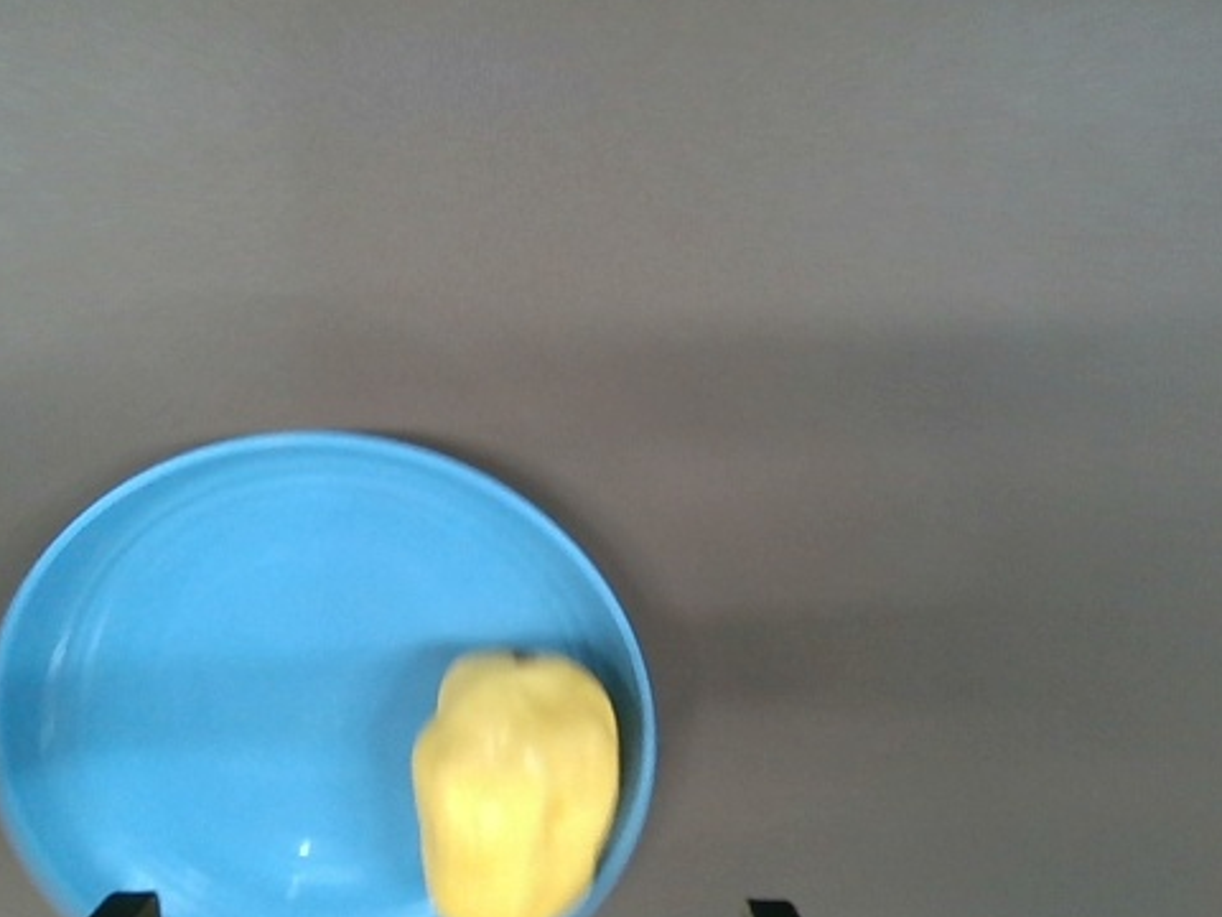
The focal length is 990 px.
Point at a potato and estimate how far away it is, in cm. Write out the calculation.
Position in the image: (515, 796)
Edges: (416, 801), (619, 801)
Apparent size = 619 - 416 = 203 px
Real size ≈ 6.0 cm
Depth = focal length * real size / apparent size = 990 * 6.0 / 203 = 29.3 cm
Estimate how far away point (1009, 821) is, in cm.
34.3
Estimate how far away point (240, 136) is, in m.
0.265
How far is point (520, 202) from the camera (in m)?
0.274
